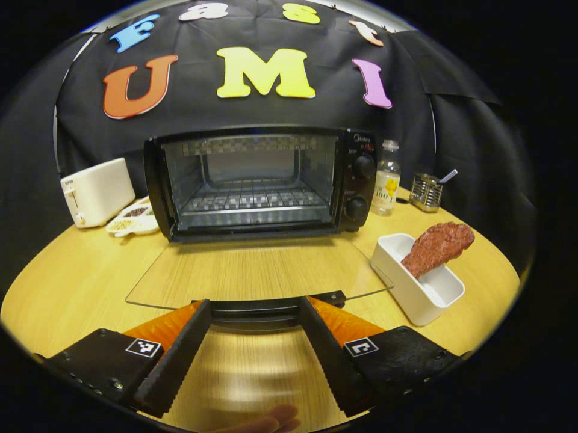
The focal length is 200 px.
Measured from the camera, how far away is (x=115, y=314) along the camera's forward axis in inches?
4.76

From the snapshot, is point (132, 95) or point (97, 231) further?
point (132, 95)

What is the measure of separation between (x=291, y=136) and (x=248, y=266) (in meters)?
0.201

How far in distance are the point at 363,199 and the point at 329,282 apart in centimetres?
14.5

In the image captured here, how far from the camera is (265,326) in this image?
137 millimetres

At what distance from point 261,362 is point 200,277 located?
0.472ft

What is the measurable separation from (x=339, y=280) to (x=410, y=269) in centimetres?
9.2

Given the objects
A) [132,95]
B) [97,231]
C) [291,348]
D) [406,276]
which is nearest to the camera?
[291,348]

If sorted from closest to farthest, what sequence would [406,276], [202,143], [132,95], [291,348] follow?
1. [291,348]
2. [406,276]
3. [202,143]
4. [132,95]

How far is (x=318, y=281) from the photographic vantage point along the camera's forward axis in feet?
0.729

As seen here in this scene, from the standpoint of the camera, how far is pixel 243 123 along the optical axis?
0.496 metres

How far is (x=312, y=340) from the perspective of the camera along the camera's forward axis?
103 mm

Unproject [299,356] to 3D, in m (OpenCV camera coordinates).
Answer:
(0.016, 0.137, 0.125)

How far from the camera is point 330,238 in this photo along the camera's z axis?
0.316 meters

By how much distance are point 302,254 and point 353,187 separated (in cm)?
13.2

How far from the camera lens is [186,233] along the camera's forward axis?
10.45 inches

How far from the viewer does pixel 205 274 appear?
0.220 metres

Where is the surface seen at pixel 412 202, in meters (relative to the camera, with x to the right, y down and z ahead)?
(0.343, -0.045, 0.452)

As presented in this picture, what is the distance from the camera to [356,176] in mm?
252

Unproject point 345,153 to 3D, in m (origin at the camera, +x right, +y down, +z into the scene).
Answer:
(0.077, -0.094, 0.234)

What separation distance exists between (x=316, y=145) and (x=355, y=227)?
0.156 metres

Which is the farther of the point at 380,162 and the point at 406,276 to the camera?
the point at 380,162

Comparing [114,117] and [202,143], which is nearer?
[202,143]
